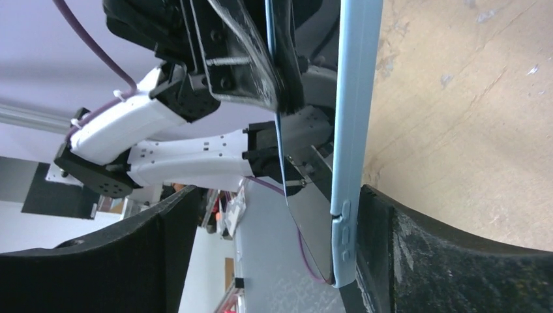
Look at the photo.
From the camera, how far is the surface at x=530, y=225?
Options: 0.429 m | 0.221 m | 0.834 m
=> 0.221 m
For the surface at x=218, y=166 and the surface at x=465, y=193, which is farther from the camera?
Options: the surface at x=465, y=193 | the surface at x=218, y=166
=> the surface at x=218, y=166
Do you think the surface at x=336, y=152 or the surface at x=30, y=195 is closer to the camera?
Options: the surface at x=30, y=195 | the surface at x=336, y=152
=> the surface at x=336, y=152
So is the surface at x=340, y=178 further from the camera than 0.05 m, would you say?
Options: Yes | No
=> Yes
What's the length of the vector from the surface at x=218, y=166 to the surface at x=465, y=193?
Options: 0.069 m | 0.327 m | 0.032 m | 0.150 m
=> 0.327 m
How far do you reckon the surface at x=30, y=195 is from the surface at x=365, y=173?
Options: 2.486 m | 1.184 m | 0.564 m
=> 1.184 m
If I drew a straight line from the surface at x=340, y=178 to the surface at x=336, y=152, how long would it be?
=> 0.011 m
The surface at x=365, y=173 is how far from the camera?
Options: 1.217 m | 0.417 m | 0.712 m
=> 0.417 m
